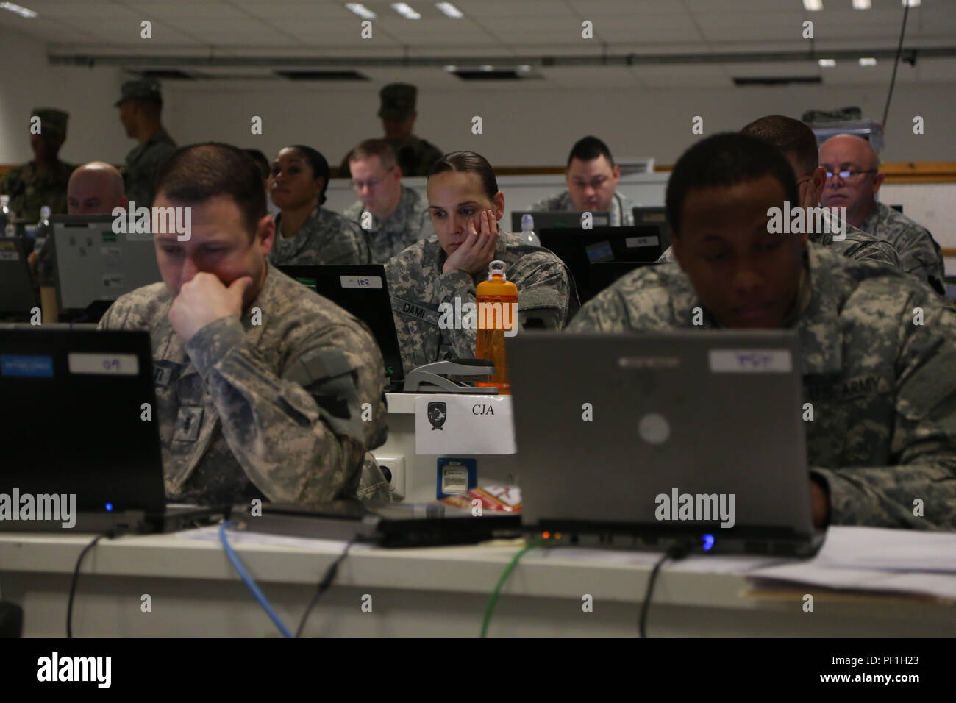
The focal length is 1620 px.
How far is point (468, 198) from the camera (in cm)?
345.7
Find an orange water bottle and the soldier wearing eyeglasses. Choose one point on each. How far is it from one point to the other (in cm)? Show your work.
Orange water bottle: at (496, 322), depth ~ 313.1 cm
Soldier wearing eyeglasses: at (874, 215), depth ~ 464.4 cm
Gap in the image plane ~ 115.3 cm
Depth gap = 464.4 - 313.1 = 151.3 cm
Total distance = sqrt(gap in the image plane**2 + depth gap**2) = sqrt(115.3**2 + 151.3**2) = 190.2 cm
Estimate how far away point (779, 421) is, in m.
1.80
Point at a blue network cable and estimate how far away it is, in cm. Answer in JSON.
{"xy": [249, 581], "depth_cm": 190.5}
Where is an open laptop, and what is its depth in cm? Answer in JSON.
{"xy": [665, 440], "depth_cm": 182.9}
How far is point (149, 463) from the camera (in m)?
2.00
